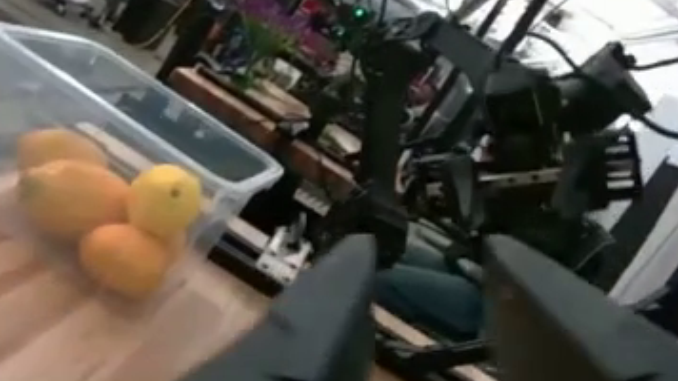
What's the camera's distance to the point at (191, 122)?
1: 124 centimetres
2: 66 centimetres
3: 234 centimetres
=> 2
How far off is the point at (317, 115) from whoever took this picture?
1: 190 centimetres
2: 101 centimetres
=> 1
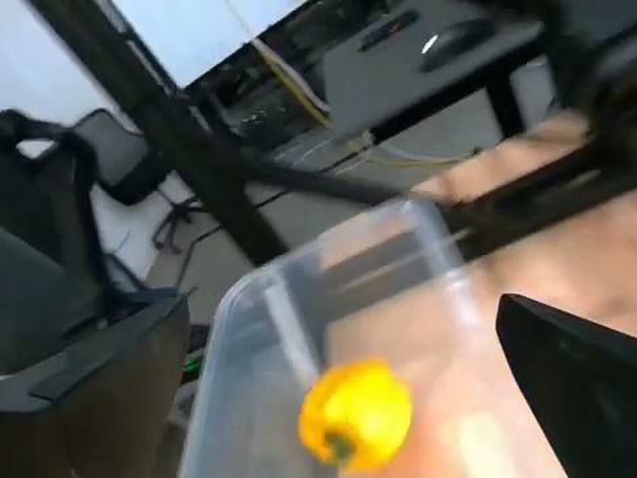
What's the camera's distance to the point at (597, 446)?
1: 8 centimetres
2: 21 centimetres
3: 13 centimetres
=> 1
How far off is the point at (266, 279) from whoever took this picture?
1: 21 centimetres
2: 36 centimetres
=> 2
